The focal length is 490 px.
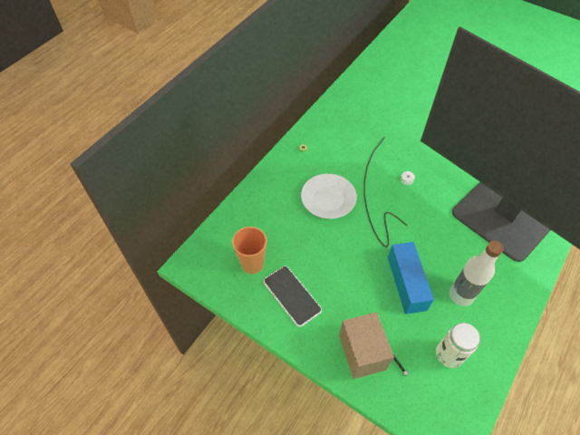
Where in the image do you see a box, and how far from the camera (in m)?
[365, 345], 1.016 m

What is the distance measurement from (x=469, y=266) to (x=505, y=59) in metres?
0.441

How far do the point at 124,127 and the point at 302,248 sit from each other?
0.519m

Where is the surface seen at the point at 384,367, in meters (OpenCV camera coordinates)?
(0.205, 0.325, 1.056)

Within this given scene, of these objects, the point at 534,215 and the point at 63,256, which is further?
the point at 63,256

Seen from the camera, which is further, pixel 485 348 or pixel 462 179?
pixel 462 179

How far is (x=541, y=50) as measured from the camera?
168.8 cm

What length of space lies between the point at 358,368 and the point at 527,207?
591 millimetres

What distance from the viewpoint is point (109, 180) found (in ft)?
3.446

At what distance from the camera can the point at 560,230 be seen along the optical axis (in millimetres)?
1167

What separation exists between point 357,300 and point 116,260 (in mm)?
1355

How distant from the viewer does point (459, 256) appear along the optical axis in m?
1.240

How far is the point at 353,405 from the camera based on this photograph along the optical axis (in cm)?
104.1

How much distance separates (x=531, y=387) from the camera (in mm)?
1864

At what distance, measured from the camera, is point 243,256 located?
1115 mm

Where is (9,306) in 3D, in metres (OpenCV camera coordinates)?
(-1.172, 0.373, 2.036)

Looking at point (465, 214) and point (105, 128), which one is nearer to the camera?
point (465, 214)

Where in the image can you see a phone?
[293,296]

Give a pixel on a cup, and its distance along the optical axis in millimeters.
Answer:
(250, 246), 1208 millimeters

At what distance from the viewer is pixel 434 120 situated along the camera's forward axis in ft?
4.136
